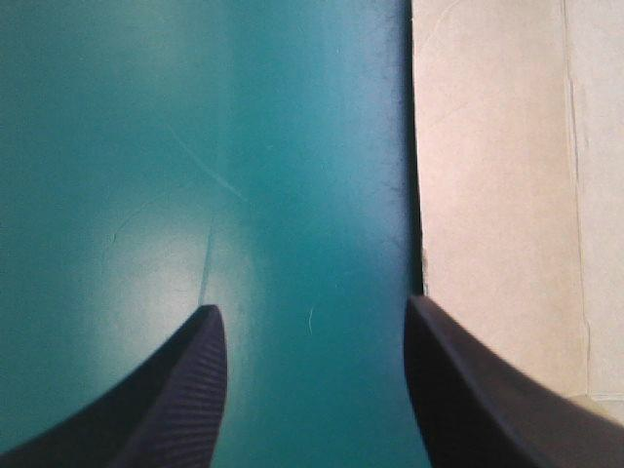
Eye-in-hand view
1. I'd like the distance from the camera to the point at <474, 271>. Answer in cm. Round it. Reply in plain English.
29 centimetres or so.
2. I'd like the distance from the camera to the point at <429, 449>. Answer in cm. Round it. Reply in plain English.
10 centimetres or so.
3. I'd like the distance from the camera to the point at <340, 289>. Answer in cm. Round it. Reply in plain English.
30 centimetres or so.
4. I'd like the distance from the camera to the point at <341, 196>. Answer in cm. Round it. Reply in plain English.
30 centimetres or so.
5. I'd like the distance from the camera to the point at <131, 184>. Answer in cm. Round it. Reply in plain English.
32 centimetres or so.
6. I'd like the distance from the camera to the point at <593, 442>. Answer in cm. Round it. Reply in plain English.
6 centimetres or so.
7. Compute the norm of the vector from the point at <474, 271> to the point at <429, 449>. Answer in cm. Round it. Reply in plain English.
Approximately 20 centimetres.
